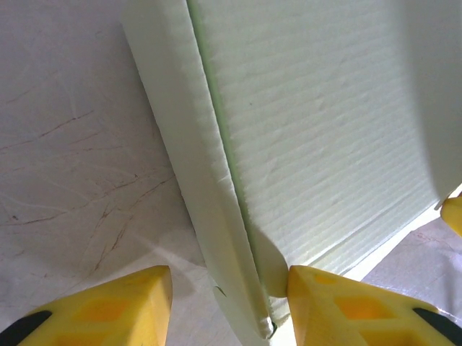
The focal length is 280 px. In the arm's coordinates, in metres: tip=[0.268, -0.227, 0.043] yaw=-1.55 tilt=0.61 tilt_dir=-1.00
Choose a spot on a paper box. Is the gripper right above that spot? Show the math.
Paper box: at (216, 180)
Going straight down, the gripper lands at: (229, 281)
Gap right in the image ≈ -0.007 m
Gap up in the image ≈ 0.035 m
Image right, in the arm's axes = (cos(yaw), sin(yaw)) = (cos(-1.55), sin(-1.55)) = (0.021, -1.000)
Image up, in the arm's axes = (-sin(yaw), cos(yaw)) = (1.000, 0.021)
Move = gap right × image right + gap up × image up = -0.007 × (0.021, -1.000) + 0.035 × (1.000, 0.021) = (0.035, 0.008) m
New position = tip + move = (0.268, -0.227) + (0.035, 0.008) = (0.303, -0.219) m
Distance to move = √(0.035² + 0.008²) = 0.036 m
Lined up (within 0.02 m)? 0.036 ≥ 0.02, so no
